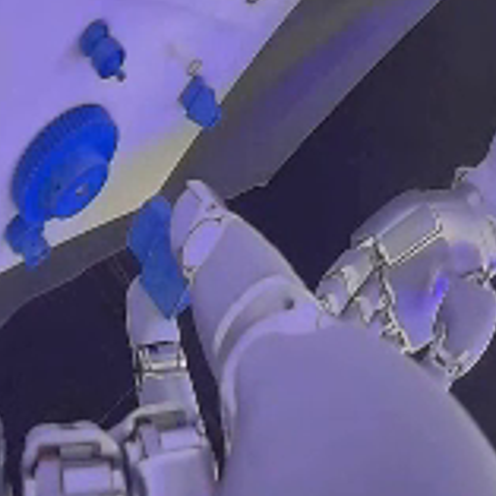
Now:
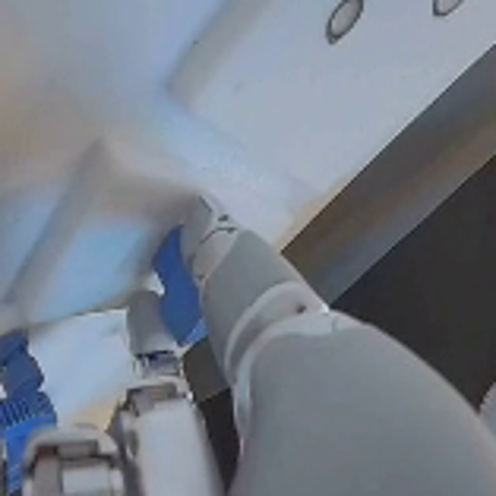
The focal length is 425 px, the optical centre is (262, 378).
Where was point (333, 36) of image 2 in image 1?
out of view
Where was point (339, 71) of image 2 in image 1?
out of view
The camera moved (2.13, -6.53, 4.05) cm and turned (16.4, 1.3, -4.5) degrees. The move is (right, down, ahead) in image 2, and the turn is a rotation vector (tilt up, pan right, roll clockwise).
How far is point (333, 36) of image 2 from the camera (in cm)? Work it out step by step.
Same point in image 1: out of view, so can't triangulate
Depth ~ 9.9 cm
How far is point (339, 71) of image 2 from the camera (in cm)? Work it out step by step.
Same point in image 1: out of view, so can't triangulate
Depth ~ 11.5 cm
